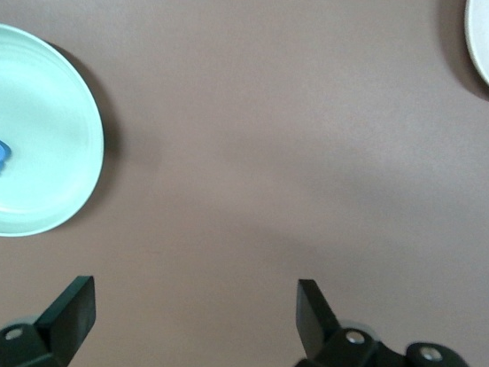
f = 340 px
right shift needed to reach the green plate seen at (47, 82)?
no
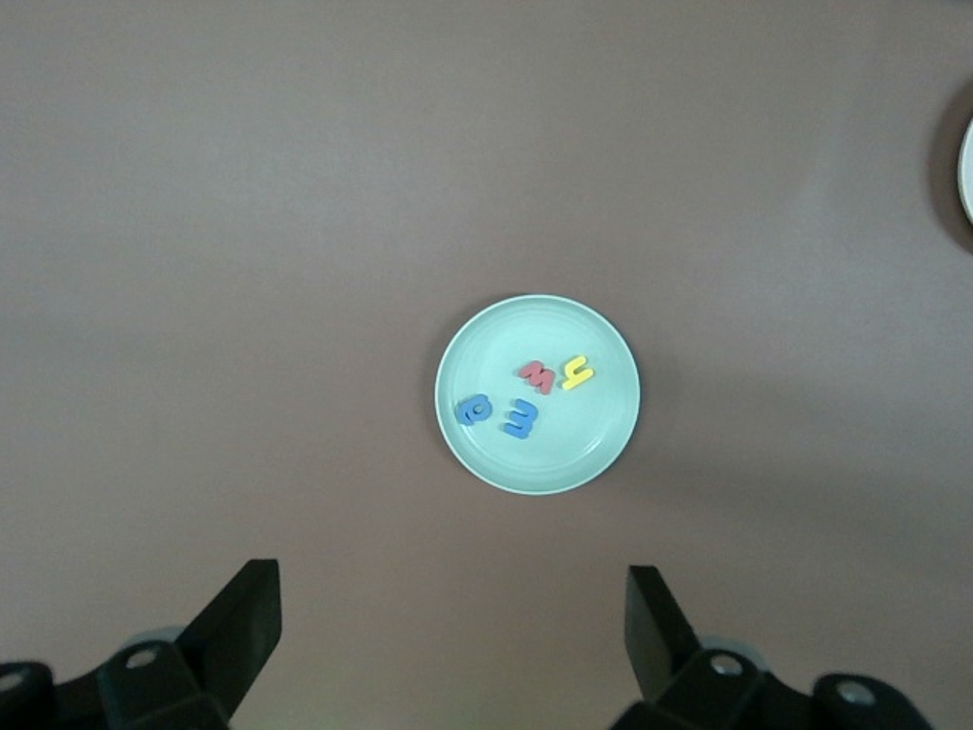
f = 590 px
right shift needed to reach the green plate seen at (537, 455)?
yes
